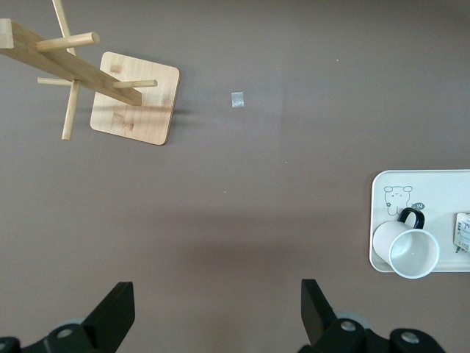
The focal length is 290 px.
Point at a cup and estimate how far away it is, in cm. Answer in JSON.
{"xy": [408, 248], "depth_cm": 58.0}
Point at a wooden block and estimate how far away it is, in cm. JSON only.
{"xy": [144, 123], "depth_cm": 58.5}
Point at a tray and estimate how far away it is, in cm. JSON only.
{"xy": [439, 193], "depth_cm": 59.1}
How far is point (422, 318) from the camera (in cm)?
61.9
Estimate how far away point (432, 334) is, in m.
0.622
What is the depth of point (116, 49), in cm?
57.7
